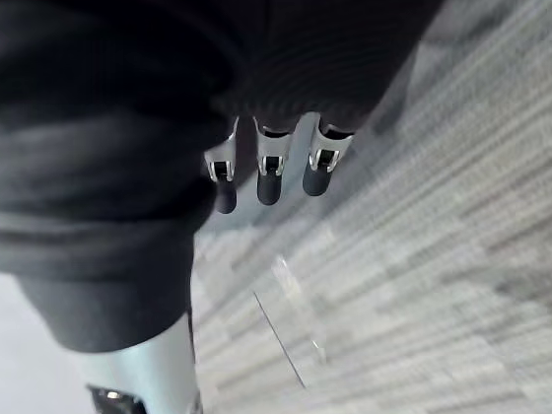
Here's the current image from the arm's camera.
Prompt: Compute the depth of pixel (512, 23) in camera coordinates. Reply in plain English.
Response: The camera is 46.6 cm from pixel (512, 23).

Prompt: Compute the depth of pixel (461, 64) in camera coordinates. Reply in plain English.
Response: The camera is 51.3 cm from pixel (461, 64).

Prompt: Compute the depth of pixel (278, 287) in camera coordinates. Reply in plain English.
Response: The camera is 85.7 cm from pixel (278, 287).

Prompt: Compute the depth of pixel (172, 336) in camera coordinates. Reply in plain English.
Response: The camera is 7.0 cm from pixel (172, 336).

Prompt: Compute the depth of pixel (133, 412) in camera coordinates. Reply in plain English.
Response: The camera is 6.6 cm from pixel (133, 412).

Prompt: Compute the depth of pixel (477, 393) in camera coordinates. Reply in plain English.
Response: The camera is 57.5 cm from pixel (477, 393).

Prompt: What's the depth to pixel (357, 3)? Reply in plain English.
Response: Approximately 4.3 cm.

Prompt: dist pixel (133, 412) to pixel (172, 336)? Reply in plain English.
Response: Best guess: 2.0 cm.

